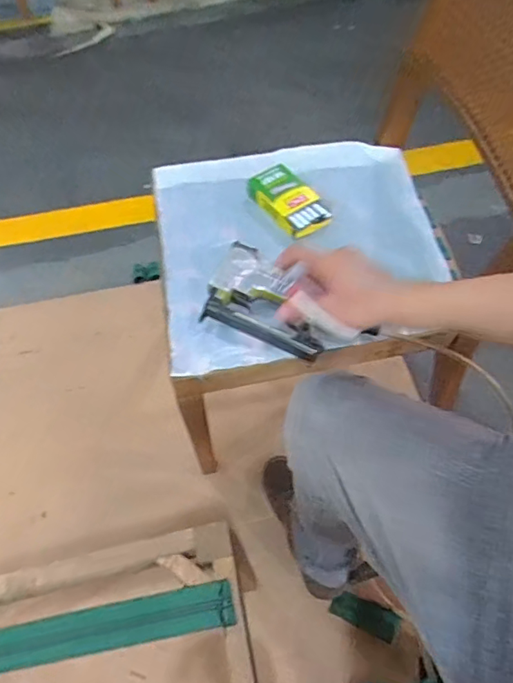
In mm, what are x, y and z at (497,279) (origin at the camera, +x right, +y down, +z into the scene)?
(235, -61, 509)

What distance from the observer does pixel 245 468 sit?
1111 mm

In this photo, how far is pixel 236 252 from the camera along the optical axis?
0.78 meters

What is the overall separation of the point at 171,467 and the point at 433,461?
701 millimetres

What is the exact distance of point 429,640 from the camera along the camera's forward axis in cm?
48.2

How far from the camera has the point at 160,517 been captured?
3.376 feet

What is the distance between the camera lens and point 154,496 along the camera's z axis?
3.450 feet

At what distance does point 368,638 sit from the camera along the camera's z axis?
915 millimetres

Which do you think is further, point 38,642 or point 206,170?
point 206,170

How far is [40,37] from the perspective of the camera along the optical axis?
206.3 cm

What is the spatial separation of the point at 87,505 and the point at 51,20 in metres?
1.98

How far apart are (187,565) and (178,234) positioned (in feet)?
1.66

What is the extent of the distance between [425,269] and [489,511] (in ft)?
1.41

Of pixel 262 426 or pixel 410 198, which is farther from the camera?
pixel 262 426

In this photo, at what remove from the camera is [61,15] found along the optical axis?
6.646 feet

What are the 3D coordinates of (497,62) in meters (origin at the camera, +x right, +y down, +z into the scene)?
(0.286, -0.332, 0.612)

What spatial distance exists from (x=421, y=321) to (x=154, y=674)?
780mm

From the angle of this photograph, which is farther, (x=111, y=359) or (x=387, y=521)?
(x=111, y=359)

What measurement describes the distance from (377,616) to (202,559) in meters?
0.48

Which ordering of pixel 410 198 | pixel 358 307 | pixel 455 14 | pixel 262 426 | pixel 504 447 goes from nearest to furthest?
pixel 504 447, pixel 358 307, pixel 455 14, pixel 410 198, pixel 262 426

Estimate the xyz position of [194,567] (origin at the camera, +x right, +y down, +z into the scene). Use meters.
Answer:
(-0.071, 0.258, 0.587)

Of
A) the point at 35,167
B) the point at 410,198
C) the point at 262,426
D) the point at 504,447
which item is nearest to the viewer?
the point at 504,447

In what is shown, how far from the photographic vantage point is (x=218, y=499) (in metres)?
1.05
